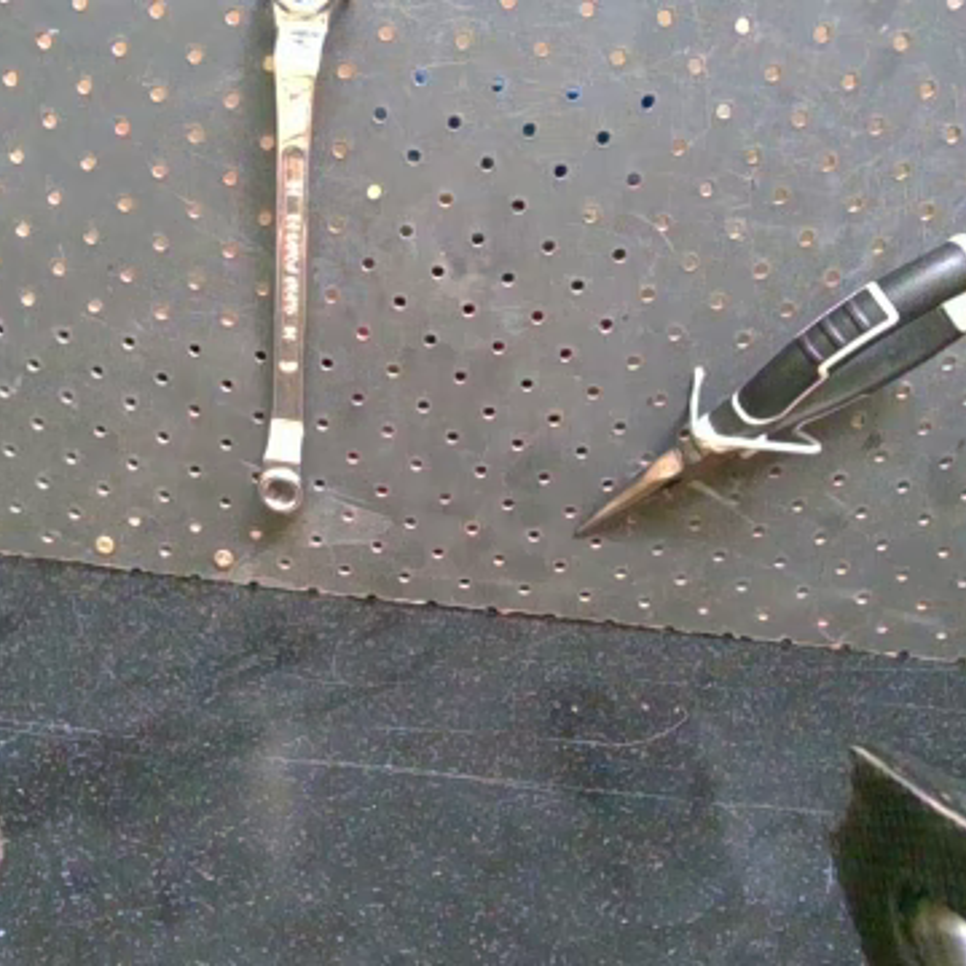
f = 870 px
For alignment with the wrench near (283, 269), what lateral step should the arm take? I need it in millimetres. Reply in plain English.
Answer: The arm's lateral step to align the jaws with the wrench near (283, 269) is 56 millimetres to the left.
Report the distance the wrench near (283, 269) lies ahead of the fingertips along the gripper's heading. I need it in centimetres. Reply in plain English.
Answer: Along the gripper's pointing direction, the wrench near (283, 269) lies ahead of the fingertips by 24.5 centimetres.
